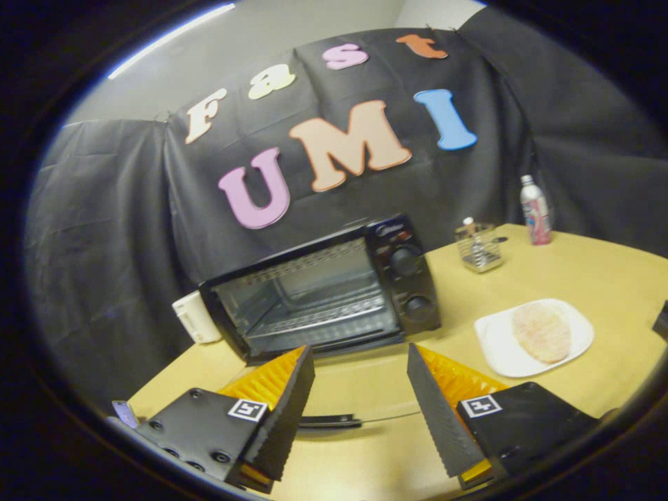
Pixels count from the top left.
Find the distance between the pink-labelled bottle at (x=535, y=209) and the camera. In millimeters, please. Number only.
364
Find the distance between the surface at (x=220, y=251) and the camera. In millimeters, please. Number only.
901
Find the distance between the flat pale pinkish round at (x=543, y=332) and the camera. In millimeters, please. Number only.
161
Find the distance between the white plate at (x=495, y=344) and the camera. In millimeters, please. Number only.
199
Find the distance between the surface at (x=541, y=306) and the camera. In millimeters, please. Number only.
203
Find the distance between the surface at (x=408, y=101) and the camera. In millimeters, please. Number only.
624
